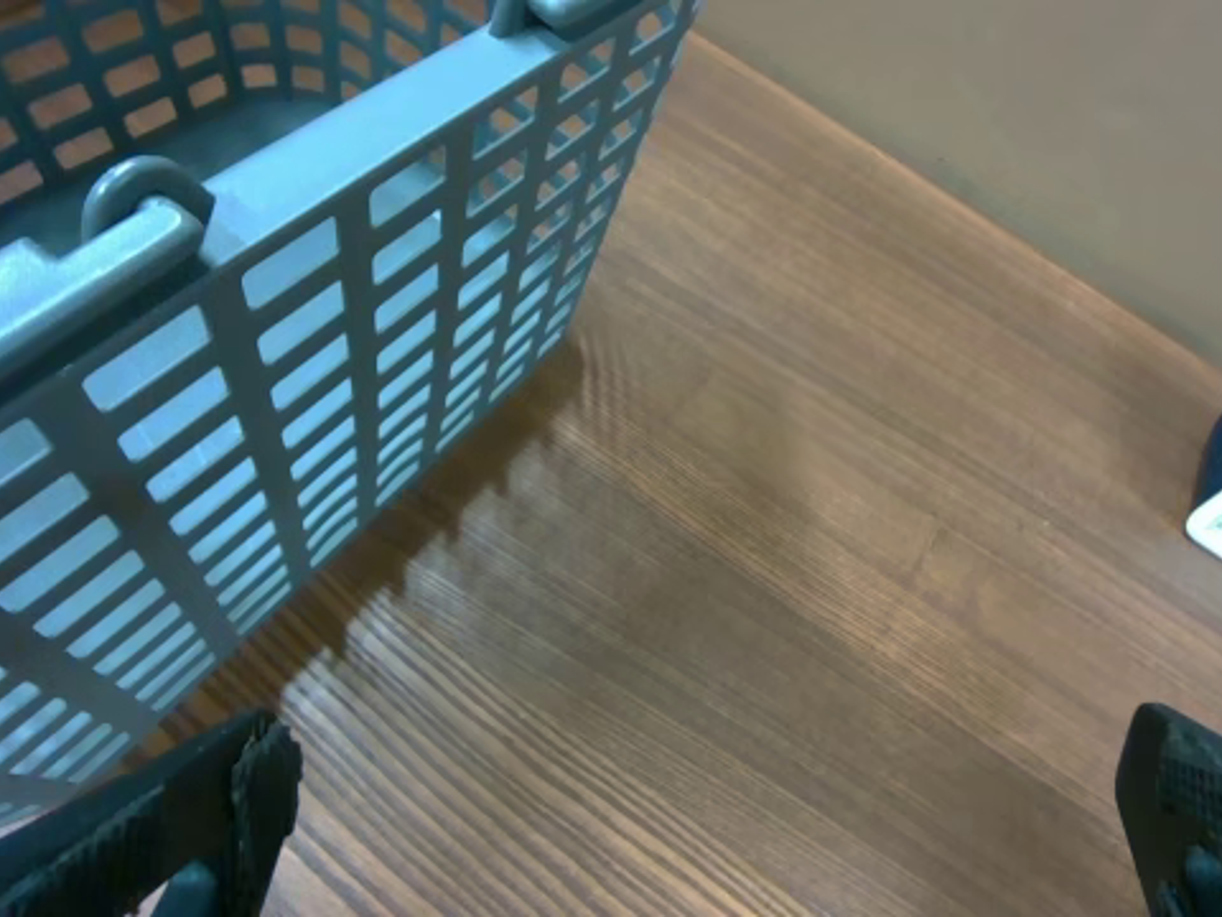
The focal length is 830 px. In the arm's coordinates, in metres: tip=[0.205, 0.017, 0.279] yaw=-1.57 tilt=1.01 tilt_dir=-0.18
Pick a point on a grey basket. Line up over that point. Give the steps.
Grey basket: at (207, 340)
Spot straight below the gripper: (509, 889)
Gap right in the picture ≈ -0.092 m
Gap up in the picture ≈ 0.091 m
Picture right, in the arm's axes = (cos(yaw), sin(yaw)) = (cos(-1.57), sin(-1.57)) = (0.001, -1.000)
Picture up, in the arm's axes = (-sin(yaw), cos(yaw)) = (1.000, 0.001)
Move = gap right · picture right + gap up · picture up = -0.092 · (0.001, -1.000) + 0.091 · (1.000, 0.001) = (0.091, 0.092) m
Target = tip + move = (0.205, 0.017) + (0.091, 0.092) = (0.296, 0.109) m
Distance to move = √(0.091² + 0.092²) = 0.129 m
Already lined up (within 0.02 m)? 0.129 ≥ 0.02, so no
